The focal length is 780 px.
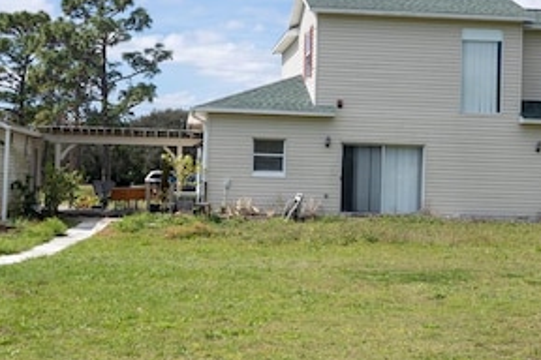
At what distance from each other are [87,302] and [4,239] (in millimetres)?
8827

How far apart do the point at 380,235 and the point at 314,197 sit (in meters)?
4.67

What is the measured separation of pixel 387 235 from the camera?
1804cm

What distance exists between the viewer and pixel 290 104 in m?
22.4

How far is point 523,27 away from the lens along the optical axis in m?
23.6

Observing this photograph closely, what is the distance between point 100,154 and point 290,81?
17058mm

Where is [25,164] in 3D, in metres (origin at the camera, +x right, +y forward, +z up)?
(-8.08, 25.66, 0.53)

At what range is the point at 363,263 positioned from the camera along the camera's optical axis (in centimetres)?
1394

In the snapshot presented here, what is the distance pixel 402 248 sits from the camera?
1649 cm

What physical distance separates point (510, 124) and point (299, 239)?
9.00 metres

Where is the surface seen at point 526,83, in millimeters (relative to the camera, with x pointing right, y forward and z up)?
(8142, 24690, 3078)

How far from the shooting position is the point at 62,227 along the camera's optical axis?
19.6 meters

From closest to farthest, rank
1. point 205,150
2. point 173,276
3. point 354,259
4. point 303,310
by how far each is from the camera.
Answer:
point 303,310
point 173,276
point 354,259
point 205,150

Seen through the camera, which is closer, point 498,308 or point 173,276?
point 498,308

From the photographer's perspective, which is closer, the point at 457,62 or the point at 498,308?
the point at 498,308

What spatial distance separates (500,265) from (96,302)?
7609mm

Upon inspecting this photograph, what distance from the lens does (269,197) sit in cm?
2231

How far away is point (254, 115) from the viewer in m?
22.2

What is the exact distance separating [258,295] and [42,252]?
6.80 metres

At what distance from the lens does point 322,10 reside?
72.6ft

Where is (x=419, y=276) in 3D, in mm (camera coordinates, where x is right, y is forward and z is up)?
(2359, 12368, -1523)

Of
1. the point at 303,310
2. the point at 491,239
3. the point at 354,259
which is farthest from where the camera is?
the point at 491,239

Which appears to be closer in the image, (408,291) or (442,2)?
(408,291)
